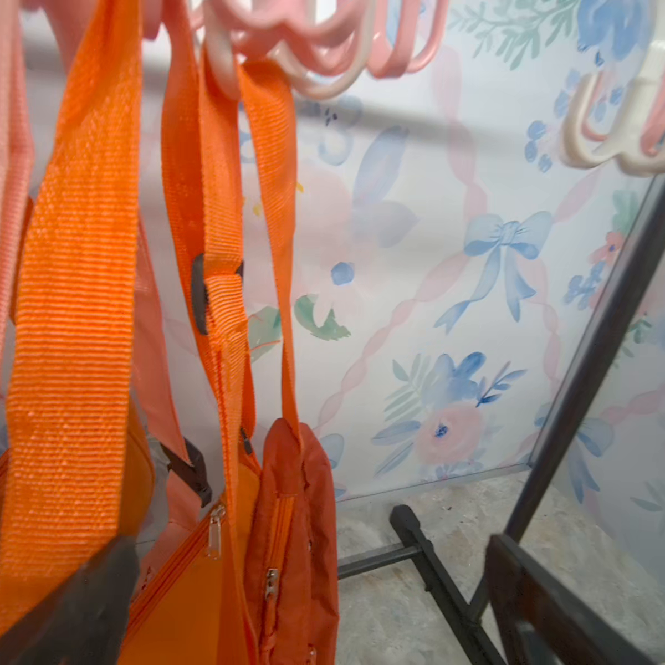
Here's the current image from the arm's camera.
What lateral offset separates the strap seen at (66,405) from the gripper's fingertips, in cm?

5.6 cm to the left

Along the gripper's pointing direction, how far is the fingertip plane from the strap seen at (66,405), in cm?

0.7 cm

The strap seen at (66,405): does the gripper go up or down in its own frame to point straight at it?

up

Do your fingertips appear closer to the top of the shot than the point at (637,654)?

yes

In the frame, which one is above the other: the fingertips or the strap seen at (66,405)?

the strap seen at (66,405)

